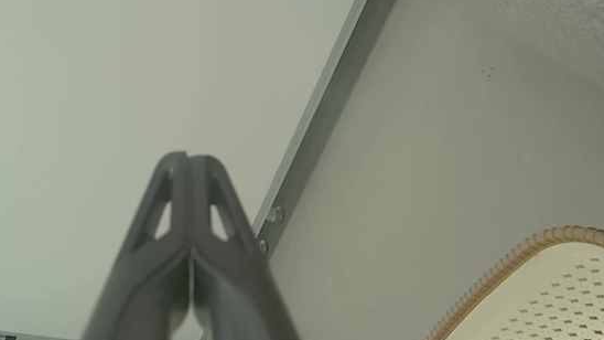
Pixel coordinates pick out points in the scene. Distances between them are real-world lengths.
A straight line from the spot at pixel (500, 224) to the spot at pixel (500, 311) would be 19.4 centimetres long.
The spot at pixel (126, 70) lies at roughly 82.1 centimetres from the camera.
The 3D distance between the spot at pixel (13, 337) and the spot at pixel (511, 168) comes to 94.4 centimetres.
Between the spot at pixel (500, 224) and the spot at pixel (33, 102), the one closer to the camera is the spot at pixel (500, 224).
